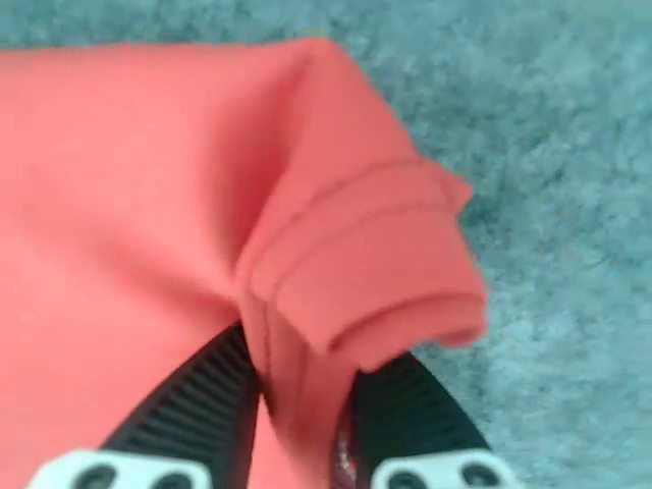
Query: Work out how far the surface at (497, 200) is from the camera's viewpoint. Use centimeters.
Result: 10.5 cm
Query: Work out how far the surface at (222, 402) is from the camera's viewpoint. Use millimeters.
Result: 92 mm
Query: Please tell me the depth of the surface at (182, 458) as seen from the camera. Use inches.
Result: 3.1 in
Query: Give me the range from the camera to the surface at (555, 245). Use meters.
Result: 0.110 m
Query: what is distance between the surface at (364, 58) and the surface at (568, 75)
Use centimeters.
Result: 4.1 cm
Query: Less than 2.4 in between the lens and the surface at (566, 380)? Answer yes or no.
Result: no
